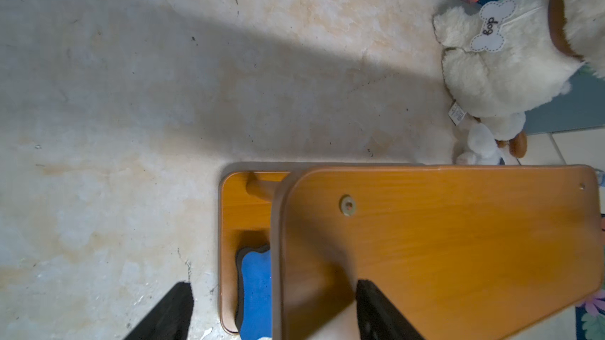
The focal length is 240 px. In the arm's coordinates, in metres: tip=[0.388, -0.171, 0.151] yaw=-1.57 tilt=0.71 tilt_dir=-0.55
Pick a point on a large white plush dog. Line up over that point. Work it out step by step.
Large white plush dog: at (500, 83)
Going straight down, the gripper lands at: (278, 292)
Offset right in the image ~ 0.347 m
Offset up in the image ~ 0.166 m
Image right, in the arm's axes = (cos(yaw), sin(yaw)) = (cos(-1.57), sin(-1.57)) = (0.001, -1.000)
Image up, in the arm's axes = (-sin(yaw), cos(yaw)) = (1.000, 0.001)
Move = offset right * image right + offset up * image up = 0.347 * (0.001, -1.000) + 0.166 * (1.000, 0.001) = (0.166, -0.347) m
Goal = tip + move = (0.388, -0.171) + (0.166, -0.347) = (0.554, -0.518) m
Length of the move = sqrt(0.166**2 + (-0.347)**2) = 0.385 m
Lined up before the move (within 0.02 m)? 0.385 >= 0.02, so no
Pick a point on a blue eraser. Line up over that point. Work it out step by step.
Blue eraser: at (252, 317)
Going straight down, the gripper lands at: (278, 292)
Offset right in the image ~ 0.024 m, ignoring height (the point only appears left of the landing spot because of the viewpoint)
Offset up in the image ~ -0.059 m
Image right, in the arm's axes = (cos(yaw), sin(yaw)) = (cos(-1.57), sin(-1.57)) = (0.001, -1.000)
Image up, in the arm's axes = (-sin(yaw), cos(yaw)) = (1.000, 0.001)
Move = offset right * image right + offset up * image up = 0.024 * (0.001, -1.000) + (-0.059) * (1.000, 0.001) = (-0.059, -0.024) m
Goal = tip + move = (0.388, -0.171) + (-0.059, -0.024) = (0.329, -0.195) m
Length of the move = sqrt((-0.059)**2 + (-0.024)**2) = 0.064 m
Lined up before the move (within 0.02 m)? 0.064 >= 0.02, so no
